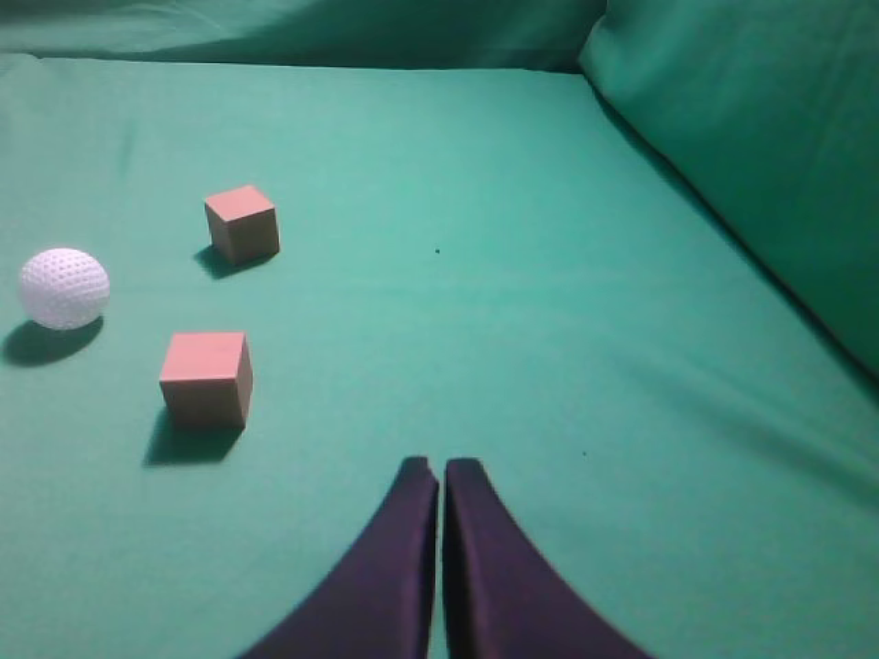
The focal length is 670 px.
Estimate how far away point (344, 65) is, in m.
0.684
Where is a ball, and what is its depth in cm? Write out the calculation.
Pixel: (65, 287)
Edge pixels: (63, 247), (63, 331)
Size in pixels = 331 − 247 = 84 px
Real size ≈ 4.1 cm
Distance from the camera = focal length × real size / size in pixels = 670 × 4.1 / 84 = 32.7 cm
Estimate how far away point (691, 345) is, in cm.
35.2
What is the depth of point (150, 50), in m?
0.656
